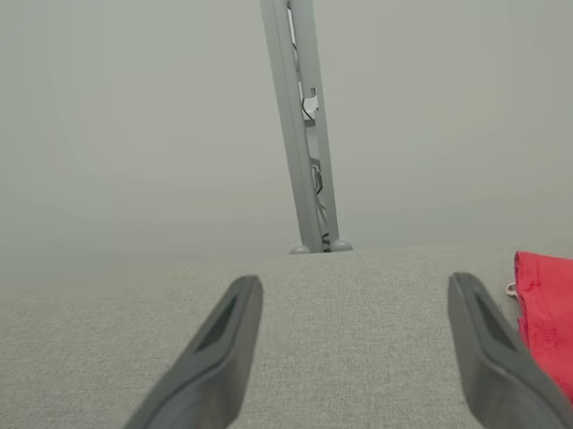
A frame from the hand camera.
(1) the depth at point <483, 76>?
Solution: Roughly 66.9 cm.
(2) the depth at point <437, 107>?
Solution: Roughly 69.9 cm.
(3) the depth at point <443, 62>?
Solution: Roughly 67.4 cm.
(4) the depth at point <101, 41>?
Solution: Roughly 74.6 cm.
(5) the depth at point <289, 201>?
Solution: Roughly 79.4 cm.
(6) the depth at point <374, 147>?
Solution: Roughly 74.2 cm.
